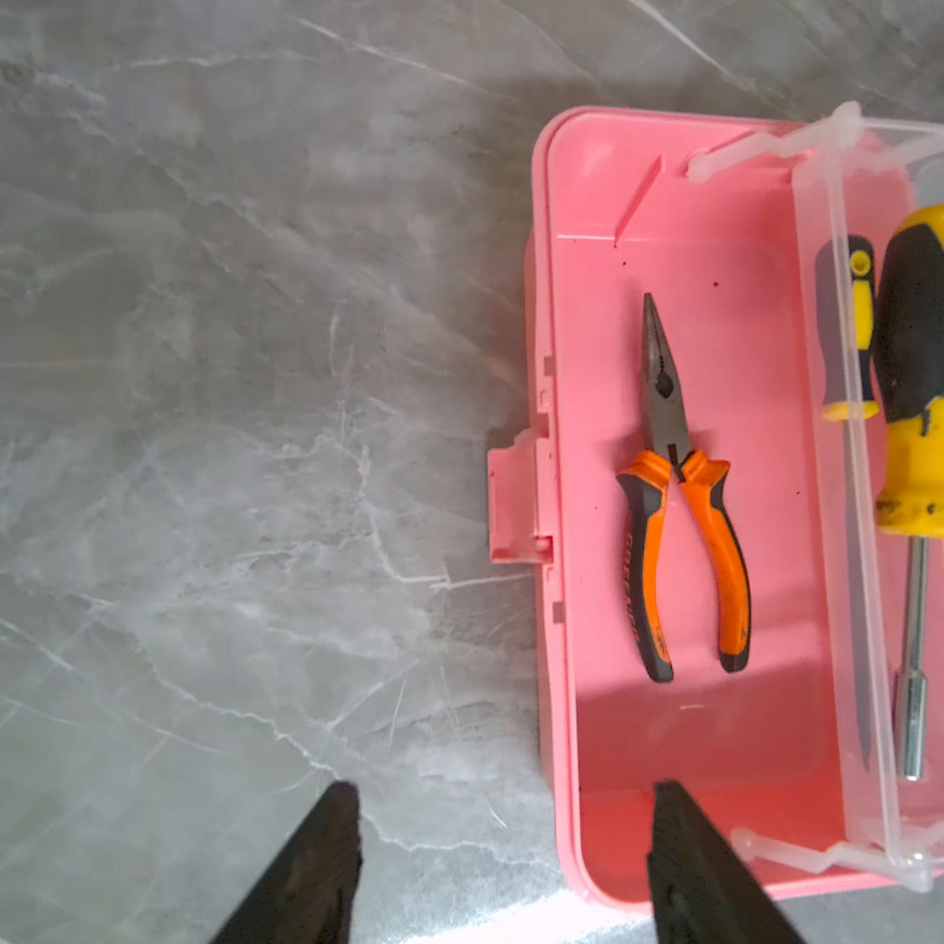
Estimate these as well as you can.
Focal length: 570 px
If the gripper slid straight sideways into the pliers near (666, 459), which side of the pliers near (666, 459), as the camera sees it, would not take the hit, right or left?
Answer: Right
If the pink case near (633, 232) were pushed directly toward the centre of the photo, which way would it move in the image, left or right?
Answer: Left
